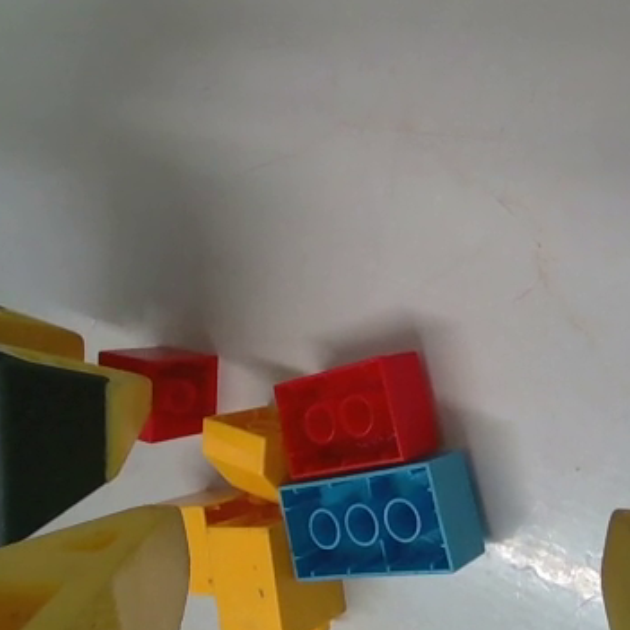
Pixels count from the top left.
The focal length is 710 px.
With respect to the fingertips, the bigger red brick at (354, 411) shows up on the left side of the frame.
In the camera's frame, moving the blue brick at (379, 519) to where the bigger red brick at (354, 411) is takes 0.8 centimetres left, 3.1 centimetres up and 0.8 centimetres forward.
